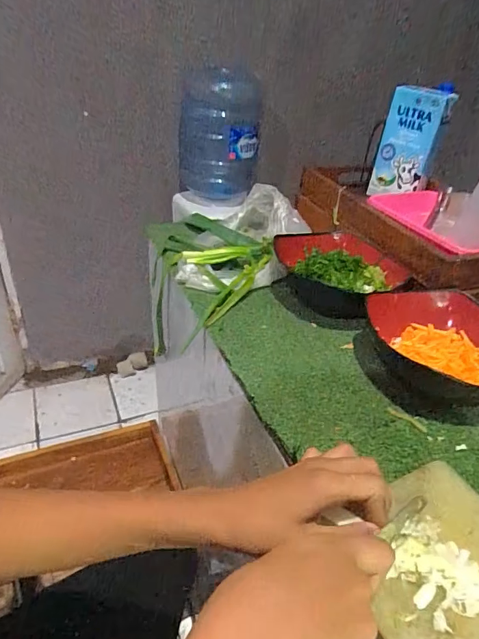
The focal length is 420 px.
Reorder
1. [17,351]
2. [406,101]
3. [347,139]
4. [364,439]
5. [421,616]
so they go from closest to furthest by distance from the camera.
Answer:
[421,616], [364,439], [406,101], [347,139], [17,351]

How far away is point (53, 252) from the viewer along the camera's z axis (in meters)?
1.64

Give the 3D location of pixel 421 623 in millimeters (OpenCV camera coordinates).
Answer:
(120, 201, 279)

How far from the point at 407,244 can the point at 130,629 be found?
0.63 meters

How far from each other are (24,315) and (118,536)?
5.517 ft

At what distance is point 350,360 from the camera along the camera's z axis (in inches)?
20.99

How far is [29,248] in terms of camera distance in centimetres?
161.0

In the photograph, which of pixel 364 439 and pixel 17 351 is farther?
pixel 17 351

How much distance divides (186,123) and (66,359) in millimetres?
1144

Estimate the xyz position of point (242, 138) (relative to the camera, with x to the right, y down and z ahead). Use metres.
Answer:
(0.010, -0.590, 1.379)

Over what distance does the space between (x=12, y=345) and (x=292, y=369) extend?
1586 millimetres

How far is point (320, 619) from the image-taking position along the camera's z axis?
0.20 m

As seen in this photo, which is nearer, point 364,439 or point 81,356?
point 364,439

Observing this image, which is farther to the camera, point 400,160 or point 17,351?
point 17,351

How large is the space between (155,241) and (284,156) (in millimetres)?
831

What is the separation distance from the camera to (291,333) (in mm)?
569

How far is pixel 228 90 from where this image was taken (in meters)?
1.30

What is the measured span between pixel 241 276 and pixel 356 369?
0.721 ft

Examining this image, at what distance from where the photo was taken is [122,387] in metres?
1.85

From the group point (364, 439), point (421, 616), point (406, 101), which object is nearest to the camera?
point (421, 616)

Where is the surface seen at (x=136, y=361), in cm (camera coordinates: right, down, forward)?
(-47.0, 19.2, 193.1)

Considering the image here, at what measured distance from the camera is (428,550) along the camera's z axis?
312mm

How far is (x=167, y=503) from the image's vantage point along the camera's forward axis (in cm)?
32.3
